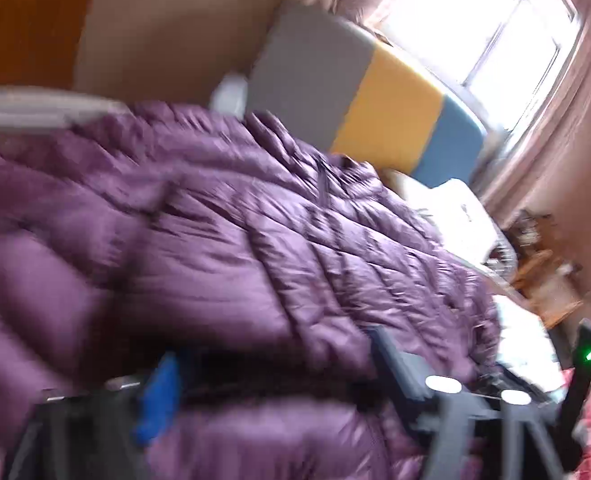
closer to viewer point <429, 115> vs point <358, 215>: Point <358, 215>.
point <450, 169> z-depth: 1.093 meters.
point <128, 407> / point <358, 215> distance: 0.221 meters.
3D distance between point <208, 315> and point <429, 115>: 1.160 meters.
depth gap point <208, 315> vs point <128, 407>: 0.040 meters.
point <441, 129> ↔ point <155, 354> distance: 1.231 meters.
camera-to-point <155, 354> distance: 0.088 meters.
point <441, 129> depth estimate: 0.984 meters.
